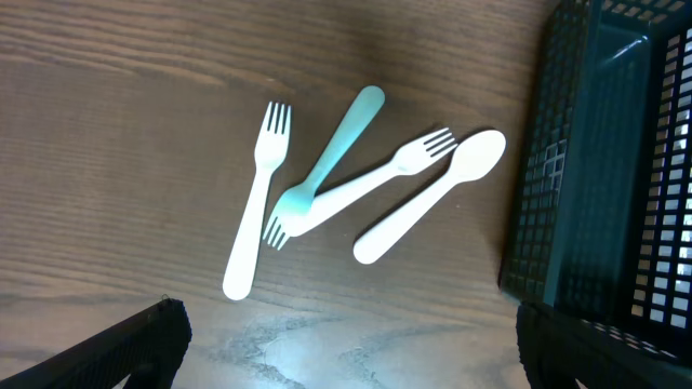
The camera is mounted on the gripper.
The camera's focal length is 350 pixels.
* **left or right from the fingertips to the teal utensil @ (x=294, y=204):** left
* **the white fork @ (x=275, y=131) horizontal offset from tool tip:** left: 6.1 cm
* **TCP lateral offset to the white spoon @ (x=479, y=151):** right: 11.3 cm
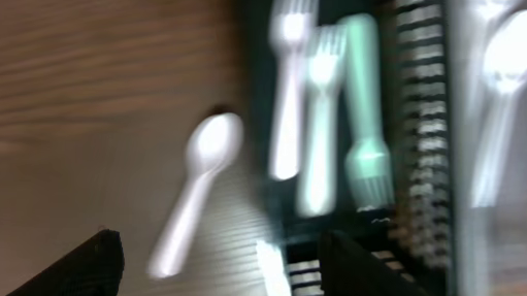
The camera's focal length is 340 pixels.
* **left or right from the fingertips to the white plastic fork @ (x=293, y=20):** right
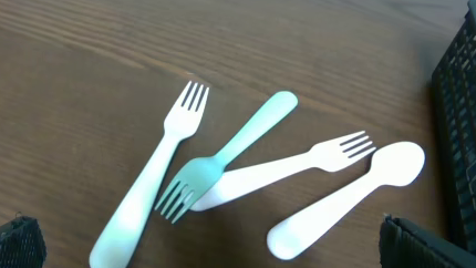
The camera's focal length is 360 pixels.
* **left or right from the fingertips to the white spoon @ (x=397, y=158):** right
